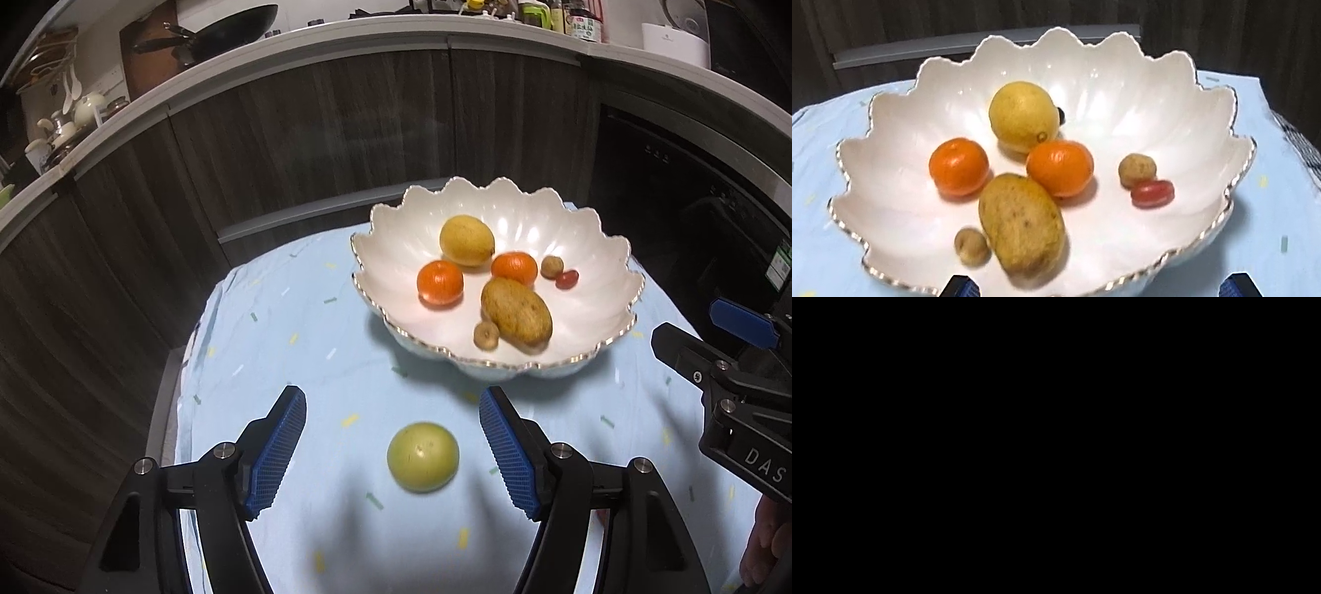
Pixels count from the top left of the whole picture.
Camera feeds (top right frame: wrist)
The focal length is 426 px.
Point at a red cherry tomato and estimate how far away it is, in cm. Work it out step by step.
Pixel: (1151, 194)
Opposite edges: (1131, 198), (1174, 190)
Apparent size = sqrt((1174 - 1131)^2 + (198 - 190)^2) = 44 px
True size: about 3.1 cm
Depth = focal length * true size / apparent size = 426 * 3.1 / 44 = 30.0 cm
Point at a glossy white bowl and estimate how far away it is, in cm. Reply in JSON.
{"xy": [886, 135], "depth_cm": 30.6}
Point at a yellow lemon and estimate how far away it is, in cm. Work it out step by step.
Pixel: (1024, 116)
Opposite edges: (994, 132), (1050, 97)
Apparent size = sqrt((1050 - 994)^2 + (132 - 97)^2) = 66 px
True size: about 5.1 cm
Depth = focal length * true size / apparent size = 426 * 5.1 / 66 = 32.9 cm
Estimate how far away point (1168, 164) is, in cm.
32.1
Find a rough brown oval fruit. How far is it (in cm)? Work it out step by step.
Pixel: (1021, 228)
Opposite edges: (990, 247), (1058, 207)
Apparent size = sqrt((1058 - 990)^2 + (247 - 207)^2) = 79 px
True size: about 4.8 cm
Depth = focal length * true size / apparent size = 426 * 4.8 / 79 = 25.9 cm
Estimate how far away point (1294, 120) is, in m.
0.809
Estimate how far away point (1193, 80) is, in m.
0.325
